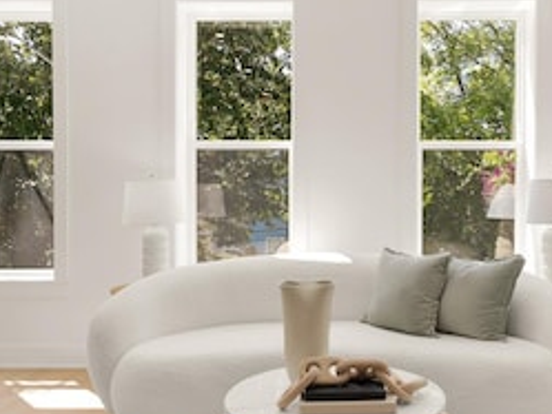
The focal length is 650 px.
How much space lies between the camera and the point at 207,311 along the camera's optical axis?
11.4 feet

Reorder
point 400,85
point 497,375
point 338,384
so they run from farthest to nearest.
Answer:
point 400,85 > point 497,375 > point 338,384

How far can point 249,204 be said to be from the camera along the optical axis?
4.35 metres

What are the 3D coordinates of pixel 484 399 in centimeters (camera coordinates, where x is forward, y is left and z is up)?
(261, -88, -80)

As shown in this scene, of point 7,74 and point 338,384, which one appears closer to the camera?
point 338,384

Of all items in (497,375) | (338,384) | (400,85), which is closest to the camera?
(338,384)

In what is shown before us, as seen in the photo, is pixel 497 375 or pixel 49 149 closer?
pixel 497 375

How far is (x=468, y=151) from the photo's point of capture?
4143 millimetres

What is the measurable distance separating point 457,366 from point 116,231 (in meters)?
2.46

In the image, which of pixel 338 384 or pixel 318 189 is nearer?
pixel 338 384

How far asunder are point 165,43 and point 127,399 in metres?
2.35

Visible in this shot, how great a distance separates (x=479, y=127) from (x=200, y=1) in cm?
199

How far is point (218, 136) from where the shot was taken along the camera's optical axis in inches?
173

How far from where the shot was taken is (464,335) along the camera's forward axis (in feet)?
9.74

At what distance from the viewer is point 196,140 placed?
4.39 m

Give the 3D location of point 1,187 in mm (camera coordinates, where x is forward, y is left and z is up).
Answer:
(4567, 1801, 133)

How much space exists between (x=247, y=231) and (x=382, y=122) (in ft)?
3.78

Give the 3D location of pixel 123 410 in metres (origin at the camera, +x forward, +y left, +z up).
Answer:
(2.80, 0.62, -0.85)

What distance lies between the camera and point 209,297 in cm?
348

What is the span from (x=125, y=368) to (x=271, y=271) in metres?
1.01

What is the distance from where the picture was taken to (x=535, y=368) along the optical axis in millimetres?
2588

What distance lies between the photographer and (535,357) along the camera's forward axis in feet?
8.66

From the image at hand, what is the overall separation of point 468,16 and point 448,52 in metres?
0.27
